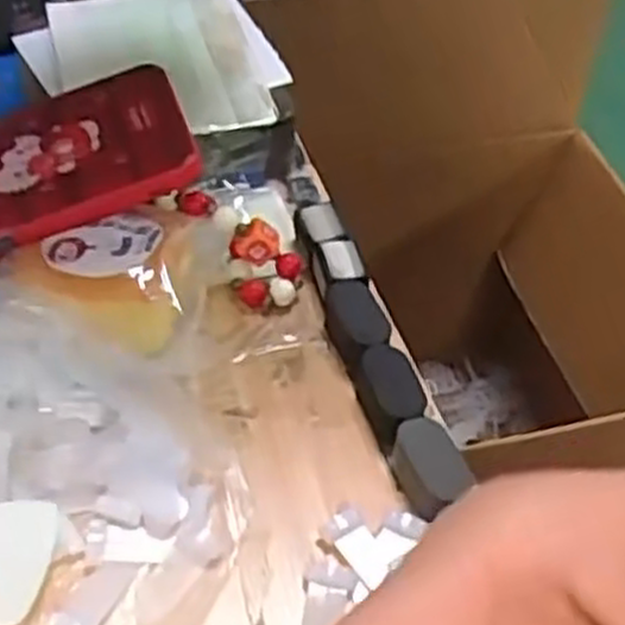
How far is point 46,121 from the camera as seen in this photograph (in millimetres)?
411

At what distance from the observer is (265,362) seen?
1.270 ft

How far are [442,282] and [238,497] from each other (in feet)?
2.701

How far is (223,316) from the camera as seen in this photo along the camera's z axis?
402 mm

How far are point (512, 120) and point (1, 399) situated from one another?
2.552 feet

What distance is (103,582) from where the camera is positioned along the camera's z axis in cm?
31.0

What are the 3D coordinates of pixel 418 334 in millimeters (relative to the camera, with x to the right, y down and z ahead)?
(134, 28, 1180)

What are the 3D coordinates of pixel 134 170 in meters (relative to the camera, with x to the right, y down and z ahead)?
(-0.073, -0.058, 0.380)

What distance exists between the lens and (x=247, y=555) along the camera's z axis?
1.065 feet

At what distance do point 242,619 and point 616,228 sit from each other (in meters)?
0.761

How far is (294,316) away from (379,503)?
0.099 meters

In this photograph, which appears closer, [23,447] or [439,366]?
[23,447]

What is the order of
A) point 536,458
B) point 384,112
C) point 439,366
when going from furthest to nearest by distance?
1. point 439,366
2. point 384,112
3. point 536,458

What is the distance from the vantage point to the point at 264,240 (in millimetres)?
400

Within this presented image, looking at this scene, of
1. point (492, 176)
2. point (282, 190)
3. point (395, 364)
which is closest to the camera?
point (395, 364)

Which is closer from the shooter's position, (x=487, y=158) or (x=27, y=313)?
(x=27, y=313)

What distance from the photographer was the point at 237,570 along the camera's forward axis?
0.320m

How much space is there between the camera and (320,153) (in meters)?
0.950

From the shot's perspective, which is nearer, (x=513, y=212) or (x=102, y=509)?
(x=102, y=509)

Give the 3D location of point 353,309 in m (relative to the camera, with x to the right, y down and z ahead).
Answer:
(0.017, -0.001, 0.388)

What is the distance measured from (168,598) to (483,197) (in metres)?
0.817

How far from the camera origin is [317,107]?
905 mm

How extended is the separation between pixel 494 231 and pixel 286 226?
0.692m
